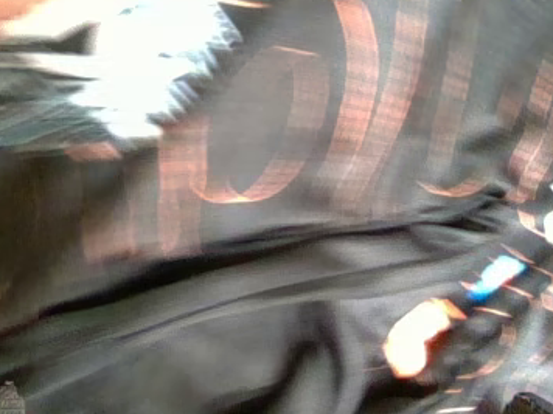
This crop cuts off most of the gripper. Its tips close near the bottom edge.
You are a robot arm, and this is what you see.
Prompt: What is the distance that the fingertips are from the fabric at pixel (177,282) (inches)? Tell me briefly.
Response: Estimated at 1.9 inches.

